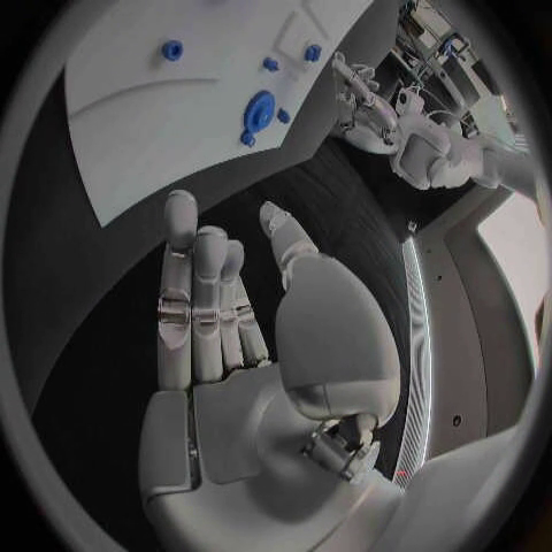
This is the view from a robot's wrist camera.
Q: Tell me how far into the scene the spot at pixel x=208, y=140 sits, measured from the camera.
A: 6.7 inches.
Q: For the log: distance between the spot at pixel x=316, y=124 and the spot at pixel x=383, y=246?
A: 71.5 inches.
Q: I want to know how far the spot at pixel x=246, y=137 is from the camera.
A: 8.3 inches.
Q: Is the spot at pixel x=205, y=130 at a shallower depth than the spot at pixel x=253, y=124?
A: Yes.
